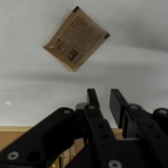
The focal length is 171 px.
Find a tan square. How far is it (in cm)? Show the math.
Position in the image: (75, 40)
Opposite edges: (58, 60), (93, 21)
Size in pixels = √((93 - 58)² + (60 - 21)²) = 52 px
True size ≈ 5.9 cm
Depth = focal length × true size / size in pixels = 171 × 5.9 / 52 = 19.4 cm
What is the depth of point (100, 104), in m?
0.261
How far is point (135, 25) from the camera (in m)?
0.189
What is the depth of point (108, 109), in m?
0.270
